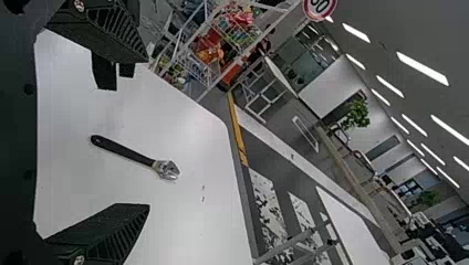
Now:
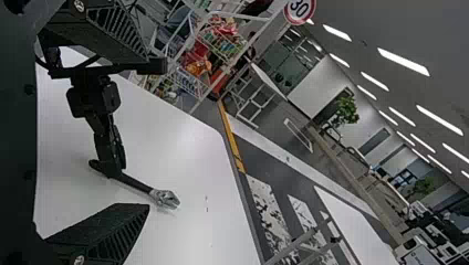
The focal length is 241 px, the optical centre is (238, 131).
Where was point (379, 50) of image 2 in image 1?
[399, 54]
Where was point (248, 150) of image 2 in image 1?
[253, 144]
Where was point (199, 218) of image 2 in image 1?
[194, 207]
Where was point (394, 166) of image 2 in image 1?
[400, 174]
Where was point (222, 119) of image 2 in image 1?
[230, 111]
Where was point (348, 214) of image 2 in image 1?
[348, 218]
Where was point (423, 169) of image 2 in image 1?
[429, 180]
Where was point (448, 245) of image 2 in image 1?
[447, 259]
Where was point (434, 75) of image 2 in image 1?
[452, 85]
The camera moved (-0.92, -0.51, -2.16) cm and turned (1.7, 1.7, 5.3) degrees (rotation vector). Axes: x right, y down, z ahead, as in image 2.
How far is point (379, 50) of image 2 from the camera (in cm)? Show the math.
Match in image 1: (399, 54)
Lens distortion: small
Corrected for the turn = (399, 54) rotated by (-1.7, -1.7, -5.3) degrees = (380, 49)
Parallax in x = 380 - 379 = 1 px, too small to triangulate
Depth ~ 480.7 cm
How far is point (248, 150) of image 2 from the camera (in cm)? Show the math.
Match in image 1: (253, 144)
Lens distortion: small
Corrected for the turn = (253, 144) rotated by (-1.7, -1.7, -5.3) degrees = (247, 150)
Parallax in x = 247 - 248 = -1 px, too small to triangulate
Depth ~ 313.2 cm
